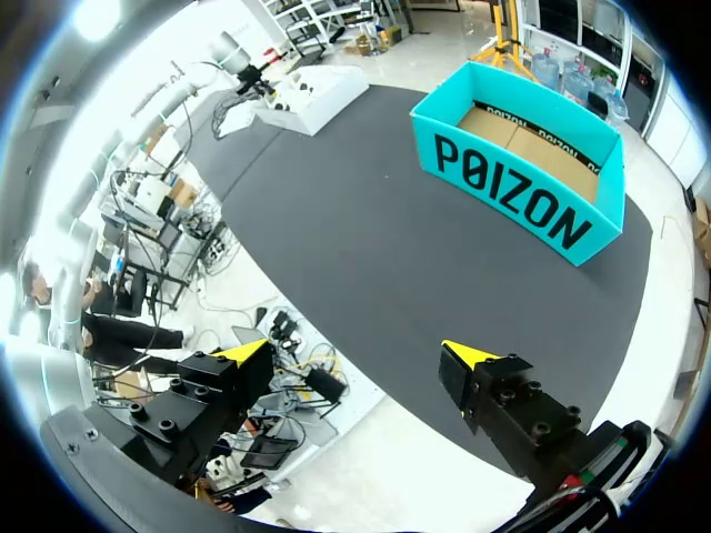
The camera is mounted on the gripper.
Is it the teal cardboard box near (523, 167) or the spot at pixel (168, 275) that's farther from the camera? Tell me briefly.
The spot at pixel (168, 275) is more distant.
what is distance of the spot at pixel (212, 230) to the camera
Answer in centimeters. Tell me briefly.
It's about 182.3 cm away.
Is distance camera to the spot at pixel (278, 68) smaller than 600 cm?
Yes.
